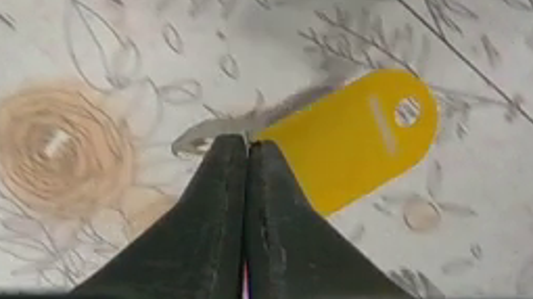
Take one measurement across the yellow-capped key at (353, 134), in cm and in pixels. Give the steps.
Real span: about 2.1 cm
Edge pixels: (330, 92), (382, 185)
Apparent span = sqrt((382 - 330)^2 + (185 - 92)^2) = 107 px
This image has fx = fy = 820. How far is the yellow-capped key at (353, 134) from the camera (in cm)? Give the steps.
Depth = focal length * real span / apparent span = 820 * 2.1 / 107 = 16.1 cm
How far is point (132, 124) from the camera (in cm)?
21.2
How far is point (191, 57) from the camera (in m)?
0.203
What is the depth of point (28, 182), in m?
0.222
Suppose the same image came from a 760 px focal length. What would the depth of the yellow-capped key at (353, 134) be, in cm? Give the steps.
Depth = focal length * real span / apparent span = 760 * 2.1 / 107 = 14.9 cm
